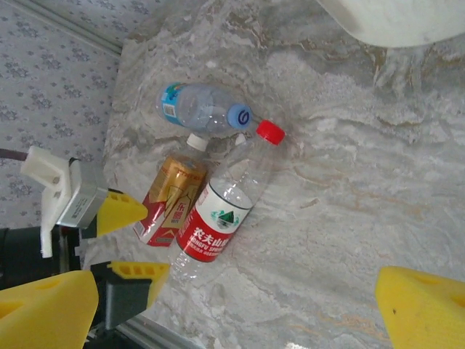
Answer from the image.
If the photo is cropped starting at the lower edge, would the blue-label bottle at (200,109) be removed before the gold-label bottle at (171,200)?
A) yes
B) no
B
If a loop walks image rows from top to bottom, which of the blue-label bottle at (200,109) or the gold-label bottle at (171,200) does it hit last?
A) the blue-label bottle
B) the gold-label bottle
B
